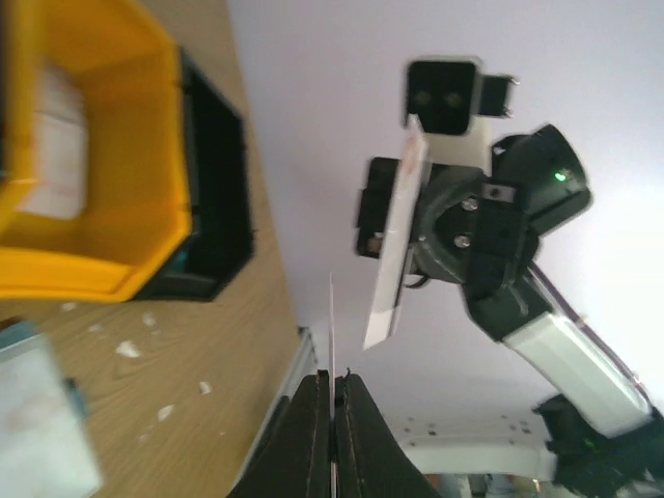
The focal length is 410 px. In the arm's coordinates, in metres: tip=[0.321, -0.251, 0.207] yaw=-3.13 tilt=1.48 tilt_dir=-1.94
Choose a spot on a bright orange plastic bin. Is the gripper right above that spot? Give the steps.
Bright orange plastic bin: at (105, 47)
Where the gripper would land: left of the image
Gap right in the image ≈ -0.026 m (as if seen from straight overhead; perspective puts the point's pixel right of the landing spot)
Gap up in the image ≈ 0.239 m
Image right, in the arm's axes = (cos(yaw), sin(yaw)) = (cos(-3.13), sin(-3.13)) = (-1.000, -0.012)
Image up, in the arm's axes = (-sin(yaw), cos(yaw)) = (0.012, -1.000)
Move = gap right × image right + gap up × image up = -0.026 × (-1.000, -0.012) + 0.239 × (0.012, -1.000) = (0.029, -0.239) m
New position = tip + move = (0.321, -0.251) + (0.029, -0.239) = (0.350, -0.490) m
Distance to move = √(0.029² + (-0.239)²) = 0.241 m
Lined up (within 0.02 m)? 0.241 ≥ 0.02, so no
